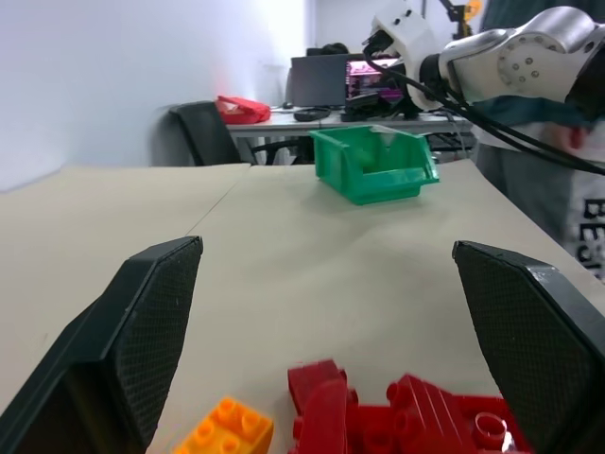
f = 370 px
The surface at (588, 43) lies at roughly 28.0 centimetres from the camera.
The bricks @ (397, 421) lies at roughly 15.7 centimetres from the camera.
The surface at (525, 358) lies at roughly 7.1 centimetres from the camera.
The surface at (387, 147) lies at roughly 59.2 centimetres from the camera.
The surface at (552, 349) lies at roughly 6.4 centimetres from the camera.
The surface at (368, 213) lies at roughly 46.8 centimetres from the camera.
